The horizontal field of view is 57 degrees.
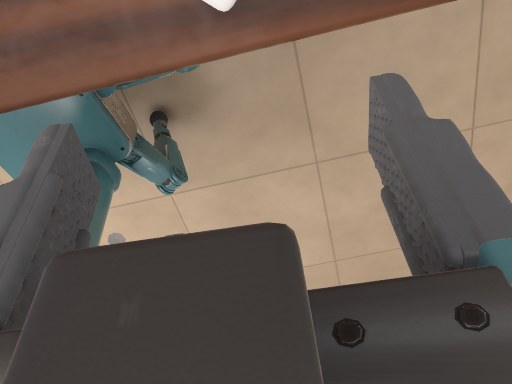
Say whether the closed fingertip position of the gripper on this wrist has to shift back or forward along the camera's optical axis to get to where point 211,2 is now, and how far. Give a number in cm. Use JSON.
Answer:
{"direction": "forward", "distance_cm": 16.5}

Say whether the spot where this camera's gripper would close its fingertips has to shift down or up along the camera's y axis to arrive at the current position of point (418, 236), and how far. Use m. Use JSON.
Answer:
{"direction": "down", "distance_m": 0.030}

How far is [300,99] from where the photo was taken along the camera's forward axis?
1.234m

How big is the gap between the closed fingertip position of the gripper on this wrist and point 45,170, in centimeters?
5.7

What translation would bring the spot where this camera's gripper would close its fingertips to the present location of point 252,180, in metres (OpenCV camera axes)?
(0.000, -0.015, 1.245)

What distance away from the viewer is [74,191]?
0.474ft

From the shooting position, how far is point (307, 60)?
1.165m

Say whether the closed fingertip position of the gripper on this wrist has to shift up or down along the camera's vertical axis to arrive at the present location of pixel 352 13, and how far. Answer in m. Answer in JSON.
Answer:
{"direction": "up", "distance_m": 0.116}

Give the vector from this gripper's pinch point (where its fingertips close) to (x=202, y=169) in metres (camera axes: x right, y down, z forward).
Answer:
(-0.146, -0.047, 1.208)

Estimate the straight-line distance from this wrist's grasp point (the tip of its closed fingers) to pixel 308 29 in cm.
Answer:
23.4

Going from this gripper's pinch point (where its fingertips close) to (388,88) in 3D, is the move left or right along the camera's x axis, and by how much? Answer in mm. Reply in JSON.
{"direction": "right", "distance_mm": 49}

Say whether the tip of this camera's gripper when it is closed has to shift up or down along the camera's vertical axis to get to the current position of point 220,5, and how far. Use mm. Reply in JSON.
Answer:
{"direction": "up", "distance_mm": 110}

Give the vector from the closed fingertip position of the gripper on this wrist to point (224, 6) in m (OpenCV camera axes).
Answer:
(-0.012, -0.110, 0.167)

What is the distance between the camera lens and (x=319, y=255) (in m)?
1.635

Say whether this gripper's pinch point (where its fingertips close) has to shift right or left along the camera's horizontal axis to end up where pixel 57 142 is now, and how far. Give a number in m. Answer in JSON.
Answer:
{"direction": "left", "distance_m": 0.050}

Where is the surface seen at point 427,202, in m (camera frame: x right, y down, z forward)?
(0.037, 0.002, 0.101)

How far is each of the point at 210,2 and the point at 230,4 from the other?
0.045 ft

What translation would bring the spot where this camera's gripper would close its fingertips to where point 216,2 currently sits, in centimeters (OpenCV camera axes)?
(-1.7, -11.1, 16.5)
